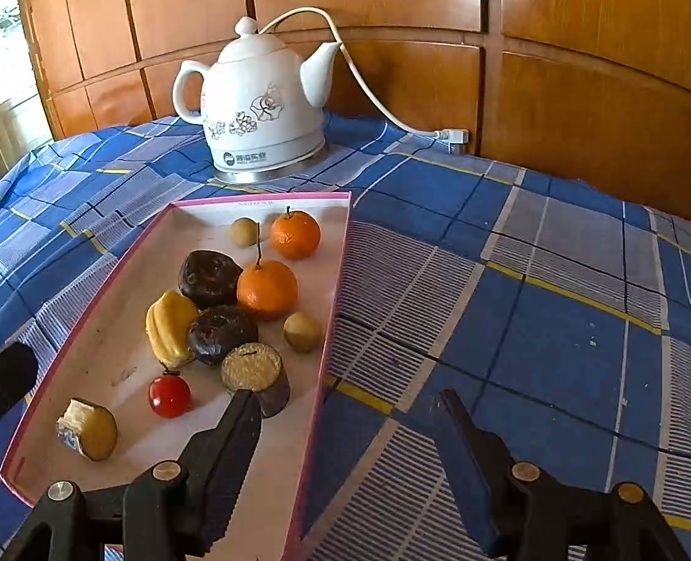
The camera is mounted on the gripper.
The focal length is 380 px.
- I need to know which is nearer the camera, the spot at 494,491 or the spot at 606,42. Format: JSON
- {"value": "spot at 494,491"}
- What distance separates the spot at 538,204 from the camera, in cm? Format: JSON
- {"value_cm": 36.2}
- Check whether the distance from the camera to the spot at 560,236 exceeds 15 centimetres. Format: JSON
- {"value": true}
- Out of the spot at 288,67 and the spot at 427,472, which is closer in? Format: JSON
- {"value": "spot at 427,472"}
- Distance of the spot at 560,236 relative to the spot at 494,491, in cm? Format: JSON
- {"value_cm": 31.8}
